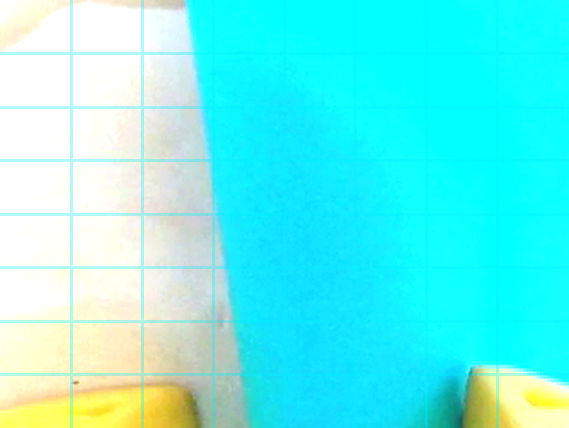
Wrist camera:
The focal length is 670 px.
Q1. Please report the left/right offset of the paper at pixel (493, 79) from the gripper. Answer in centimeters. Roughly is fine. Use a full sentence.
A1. Taken left-right from the claw, the paper at pixel (493, 79) is located 2 cm to the right.

